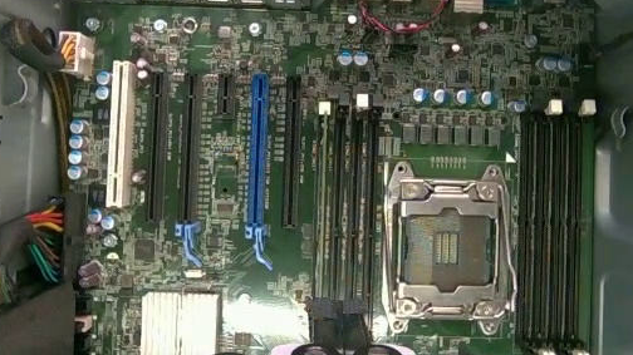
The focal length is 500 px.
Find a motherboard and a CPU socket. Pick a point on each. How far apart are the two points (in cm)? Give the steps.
Motherboard: at (271, 162), depth: about 30.4 cm
CPU socket: at (447, 267), depth: about 29.9 cm
Offset in the image plane: about 12.4 cm
Depth offset = 30.4 - 29.9 = 0.5 cm
Distance = sqrt(offset in the image plane^2 + depth offset^2) = sqrt(12.4^2 + 0.5^2) = 12.4 cm
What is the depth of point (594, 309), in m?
0.300
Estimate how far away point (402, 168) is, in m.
0.304
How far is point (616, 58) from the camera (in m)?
0.288
